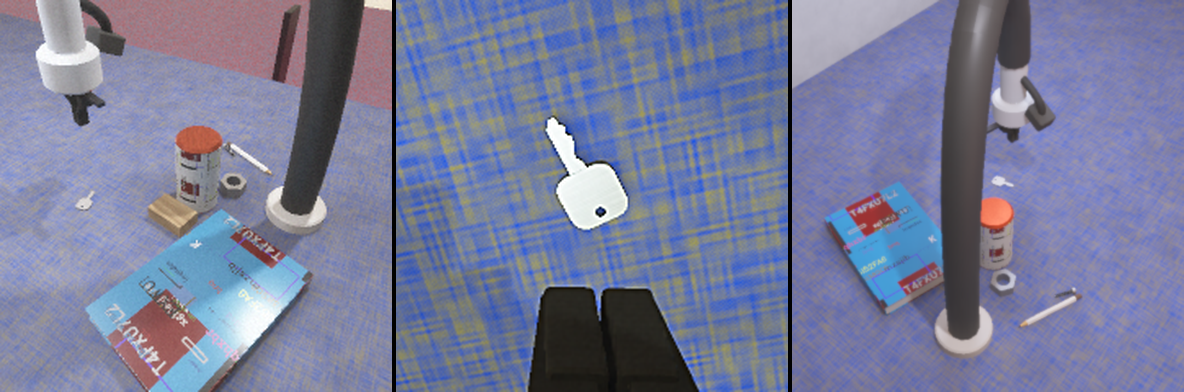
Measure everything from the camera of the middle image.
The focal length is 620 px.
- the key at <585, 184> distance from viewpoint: 22 cm
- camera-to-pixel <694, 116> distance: 22 cm
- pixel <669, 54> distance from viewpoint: 21 cm
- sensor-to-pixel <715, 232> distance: 24 cm
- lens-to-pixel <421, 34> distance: 21 cm
